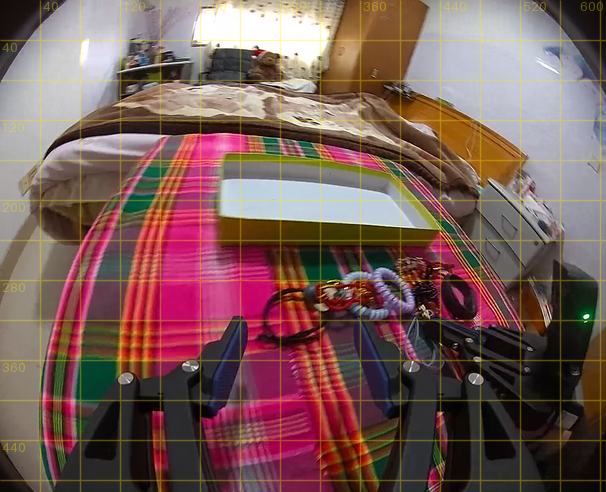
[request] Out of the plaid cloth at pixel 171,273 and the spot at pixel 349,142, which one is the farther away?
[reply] I think the spot at pixel 349,142.
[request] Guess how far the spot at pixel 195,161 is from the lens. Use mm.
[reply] Maybe 312 millimetres.
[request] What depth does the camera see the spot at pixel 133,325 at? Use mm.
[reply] Roughly 135 millimetres from the viewpoint.
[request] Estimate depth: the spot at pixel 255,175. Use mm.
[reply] The spot at pixel 255,175 sits about 306 millimetres away.
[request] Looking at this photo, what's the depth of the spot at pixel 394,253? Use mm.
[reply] Approximately 267 millimetres.
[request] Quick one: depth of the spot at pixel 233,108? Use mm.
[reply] 787 millimetres, roughly.
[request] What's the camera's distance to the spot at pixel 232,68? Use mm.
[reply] That's 1695 millimetres.
